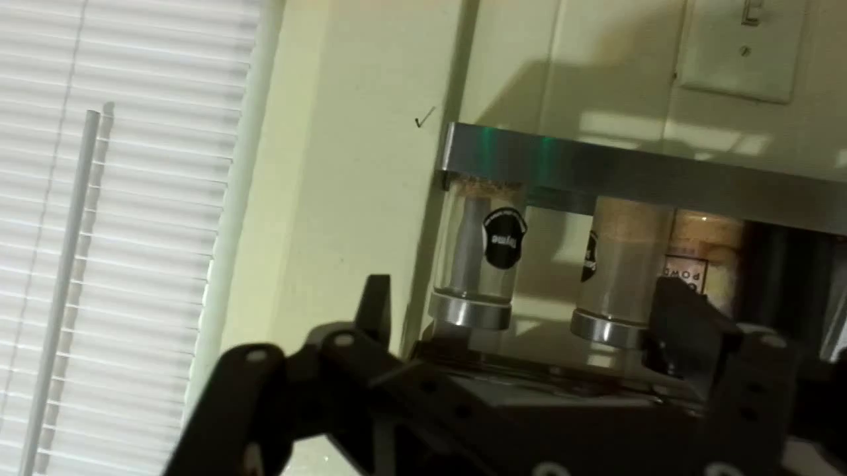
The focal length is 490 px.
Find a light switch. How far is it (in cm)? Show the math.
Position in the image: (742, 34)
Opposite edges: (683, 33), (797, 52)
Size in the image = sqrt((797 - 683)^2 + (52 - 33)^2) = 116 px
True size ≈ 7.3 cm
Distance from the camera = focal length * true size / size in the image = 490 * 7.3 / 116 = 30.8 cm
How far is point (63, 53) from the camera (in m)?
0.440
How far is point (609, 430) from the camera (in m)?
0.089
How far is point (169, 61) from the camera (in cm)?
43.4
